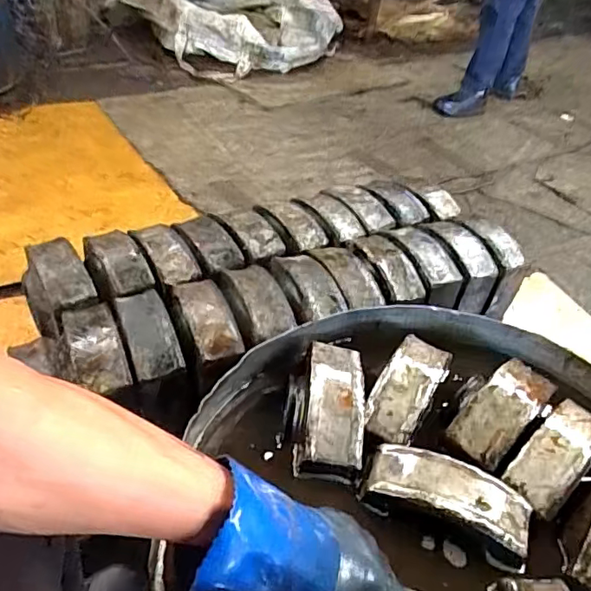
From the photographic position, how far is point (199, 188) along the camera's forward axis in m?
1.589

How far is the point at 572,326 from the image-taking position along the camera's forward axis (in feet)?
4.389

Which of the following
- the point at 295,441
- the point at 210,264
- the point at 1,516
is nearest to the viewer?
the point at 1,516

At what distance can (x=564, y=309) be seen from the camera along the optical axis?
1.358m

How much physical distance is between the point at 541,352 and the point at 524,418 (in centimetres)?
13.9

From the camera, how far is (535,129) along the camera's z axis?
2.125 metres

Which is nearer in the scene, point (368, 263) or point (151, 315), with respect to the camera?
point (151, 315)

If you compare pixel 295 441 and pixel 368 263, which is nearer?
pixel 295 441

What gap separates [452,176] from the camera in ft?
5.799

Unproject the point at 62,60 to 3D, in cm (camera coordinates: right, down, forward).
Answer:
(-82.9, -83.8, 192.0)

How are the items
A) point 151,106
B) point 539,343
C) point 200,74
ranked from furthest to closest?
point 200,74, point 151,106, point 539,343

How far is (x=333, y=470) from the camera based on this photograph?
0.553 metres

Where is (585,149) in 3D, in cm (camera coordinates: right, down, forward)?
(112.2, -56.5, 210.1)

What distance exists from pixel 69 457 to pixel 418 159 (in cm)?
165.0

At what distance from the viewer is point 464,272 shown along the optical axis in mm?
871

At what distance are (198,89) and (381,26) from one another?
1101 millimetres

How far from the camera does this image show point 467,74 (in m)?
2.228

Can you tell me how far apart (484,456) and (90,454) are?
411 mm

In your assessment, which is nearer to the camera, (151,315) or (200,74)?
(151,315)

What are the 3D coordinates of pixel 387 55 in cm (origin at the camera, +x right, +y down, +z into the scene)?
(43.6, -113.7, 255.8)

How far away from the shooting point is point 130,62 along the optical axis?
2.013 metres

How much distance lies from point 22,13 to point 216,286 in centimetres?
164.0

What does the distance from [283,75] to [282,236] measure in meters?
1.381
